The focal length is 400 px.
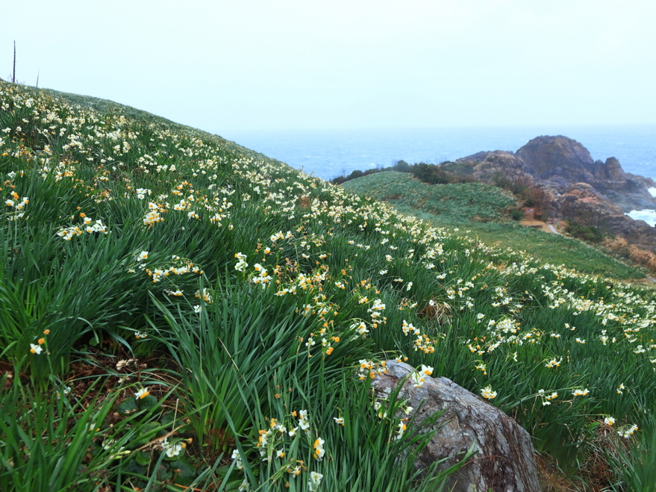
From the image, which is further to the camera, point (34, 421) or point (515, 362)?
point (515, 362)

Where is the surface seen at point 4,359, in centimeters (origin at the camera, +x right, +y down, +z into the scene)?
(-162, 57, 204)

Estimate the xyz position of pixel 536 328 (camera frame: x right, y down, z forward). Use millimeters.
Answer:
(2521, 998, 4738)

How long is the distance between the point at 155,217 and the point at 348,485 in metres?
2.33

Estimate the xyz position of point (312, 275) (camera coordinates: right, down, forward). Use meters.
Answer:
(-0.15, 0.28, 3.90)

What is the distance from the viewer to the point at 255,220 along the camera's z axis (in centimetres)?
484

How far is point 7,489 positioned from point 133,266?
1.37 m

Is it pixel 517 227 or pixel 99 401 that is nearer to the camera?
pixel 99 401

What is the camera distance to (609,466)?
105 inches

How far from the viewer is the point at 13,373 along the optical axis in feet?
6.47

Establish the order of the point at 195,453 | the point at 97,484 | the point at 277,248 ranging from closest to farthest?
the point at 97,484 → the point at 195,453 → the point at 277,248

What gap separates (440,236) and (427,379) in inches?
290

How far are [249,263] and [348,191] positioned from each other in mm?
9746

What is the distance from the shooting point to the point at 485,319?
4191 millimetres

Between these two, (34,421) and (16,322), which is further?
(16,322)

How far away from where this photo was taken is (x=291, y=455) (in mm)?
1737

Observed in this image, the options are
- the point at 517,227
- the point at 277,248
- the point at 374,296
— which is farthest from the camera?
the point at 517,227

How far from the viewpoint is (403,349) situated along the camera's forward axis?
3.12 metres

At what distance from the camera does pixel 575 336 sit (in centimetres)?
490

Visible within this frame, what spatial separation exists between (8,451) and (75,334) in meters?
0.83

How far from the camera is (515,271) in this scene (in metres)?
7.50

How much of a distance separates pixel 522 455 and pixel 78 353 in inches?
100

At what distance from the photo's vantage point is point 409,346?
3140 mm
